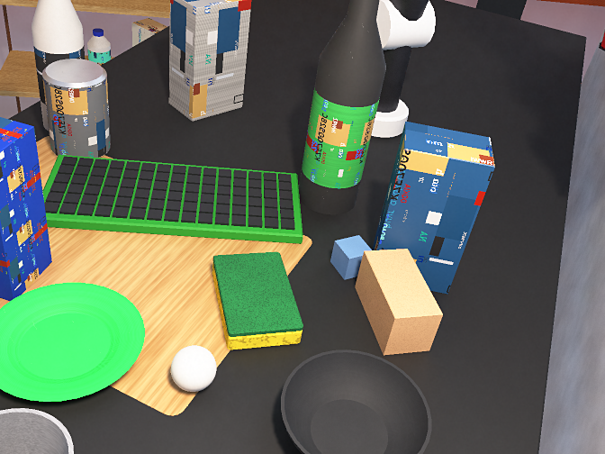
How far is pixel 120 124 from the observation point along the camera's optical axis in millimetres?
918

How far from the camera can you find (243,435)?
1.821ft

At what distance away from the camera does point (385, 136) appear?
3.223 feet

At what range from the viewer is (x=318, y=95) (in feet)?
2.430

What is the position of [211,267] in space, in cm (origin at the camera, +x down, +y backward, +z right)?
(4.4, -71.2, -9.9)

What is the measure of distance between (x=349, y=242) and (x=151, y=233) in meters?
0.223

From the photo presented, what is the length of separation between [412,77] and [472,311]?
1.926 ft

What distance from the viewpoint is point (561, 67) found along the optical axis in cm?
131.2

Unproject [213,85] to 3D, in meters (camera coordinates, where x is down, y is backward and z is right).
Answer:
(-0.203, -0.940, -0.127)

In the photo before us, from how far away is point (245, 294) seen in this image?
0.652 m

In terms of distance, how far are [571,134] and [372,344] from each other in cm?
62.7

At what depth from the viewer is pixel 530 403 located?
62.5cm

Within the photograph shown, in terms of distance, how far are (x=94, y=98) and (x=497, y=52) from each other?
0.862 m

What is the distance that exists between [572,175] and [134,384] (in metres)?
0.902

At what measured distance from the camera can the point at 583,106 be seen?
4.432 feet

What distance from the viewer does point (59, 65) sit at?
2.613ft

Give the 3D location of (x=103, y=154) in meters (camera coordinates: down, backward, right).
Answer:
(-0.093, -0.845, -0.255)
